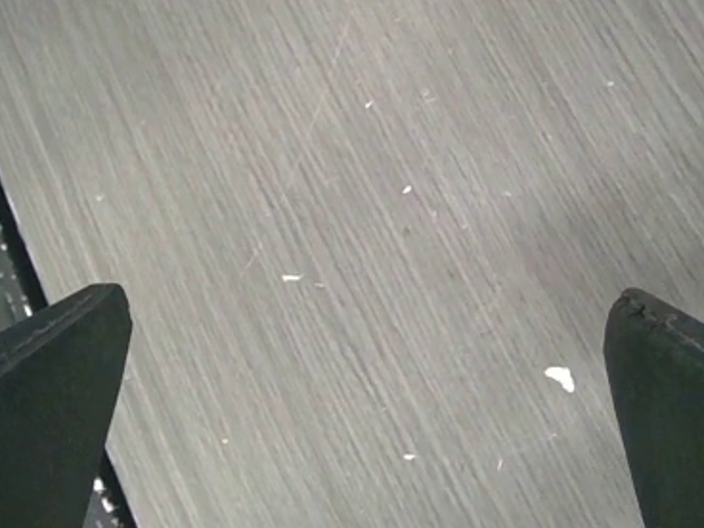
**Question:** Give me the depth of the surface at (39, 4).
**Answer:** 0.365 m

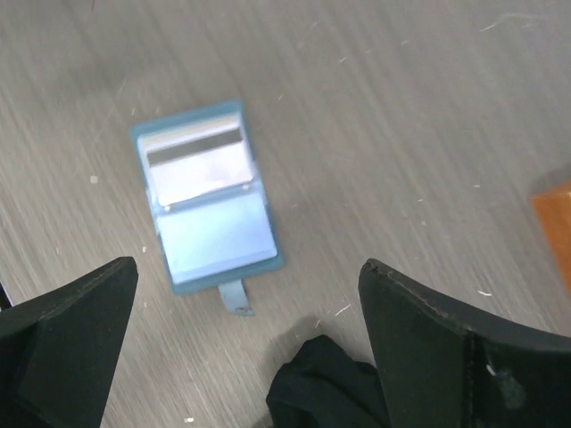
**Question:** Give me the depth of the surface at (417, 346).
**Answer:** 0.100 m

